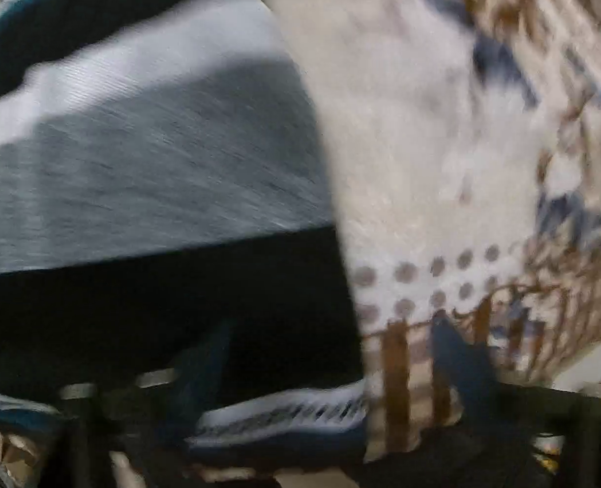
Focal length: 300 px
**Question:** Is the spot at pixel x=290, y=295 out past 5 cm from the camera?
**Answer:** Yes.

**Question:** how far away is the spot at pixel x=246, y=141 from the spot at pixel x=520, y=35
Report lengths in cm. Digits only.
**Answer:** 18.3

**Question:** camera to the spot at pixel x=246, y=141 distance pls
Report lengths in cm. Digits only.
**Answer:** 10.6

**Question:** Quick one: depth of the spot at pixel x=343, y=253, in cm? Digits only.
**Answer:** 12.0

**Question:** From this vantage point, how far off is the spot at pixel x=83, y=194, in cm? Digits only.
**Answer:** 9.7

